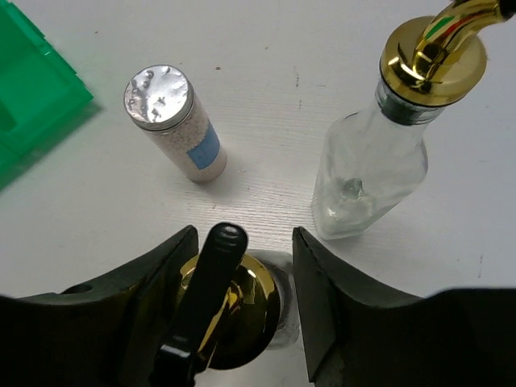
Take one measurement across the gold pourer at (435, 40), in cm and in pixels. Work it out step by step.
Actual size ~ 3.2 cm
Edge pixels: (402, 24), (485, 65)
Apparent size = sqrt((485 - 402)**2 + (65 - 24)**2) = 93 px
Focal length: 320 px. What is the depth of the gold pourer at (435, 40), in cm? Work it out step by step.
Depth = focal length * actual size / apparent size = 320 * 3.2 / 93 = 11.0 cm
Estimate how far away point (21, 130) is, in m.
0.392
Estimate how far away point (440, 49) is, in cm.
10.3
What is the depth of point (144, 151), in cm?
41.4
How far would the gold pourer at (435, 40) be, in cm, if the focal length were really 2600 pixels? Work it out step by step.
Depth = focal length * actual size / apparent size = 2600 * 3.2 / 93 = 89.5 cm
